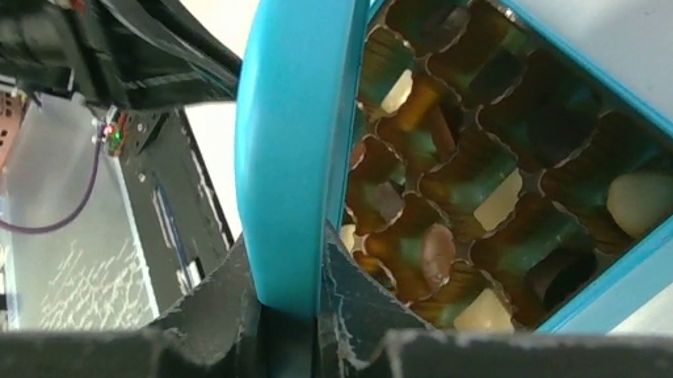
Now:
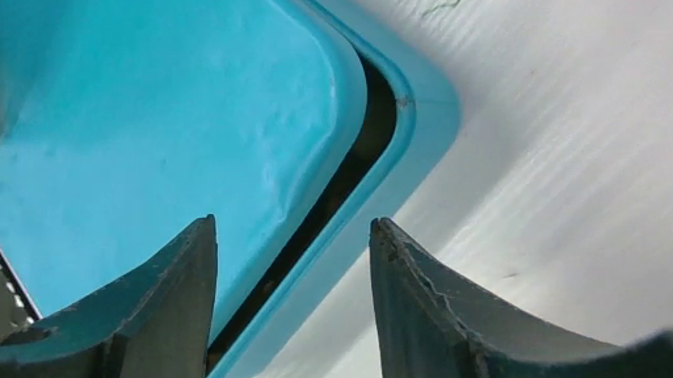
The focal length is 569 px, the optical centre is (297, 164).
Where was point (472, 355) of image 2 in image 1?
on the gripper
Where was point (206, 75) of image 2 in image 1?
moved
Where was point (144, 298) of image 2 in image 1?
on the gripper
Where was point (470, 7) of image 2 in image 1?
out of view
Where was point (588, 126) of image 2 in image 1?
out of view
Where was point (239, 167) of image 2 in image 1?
moved
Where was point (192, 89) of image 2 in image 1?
moved
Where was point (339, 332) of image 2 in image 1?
out of view
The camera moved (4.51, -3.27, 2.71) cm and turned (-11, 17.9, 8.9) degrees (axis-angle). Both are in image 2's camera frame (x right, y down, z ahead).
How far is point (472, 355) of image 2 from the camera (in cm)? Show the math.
Same point in image 1: it moves with the camera, so can't triangulate
Depth by eye: about 6.3 cm
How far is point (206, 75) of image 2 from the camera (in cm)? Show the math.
Same point in image 1: it moved, so can't triangulate
Depth by eye: about 19.3 cm
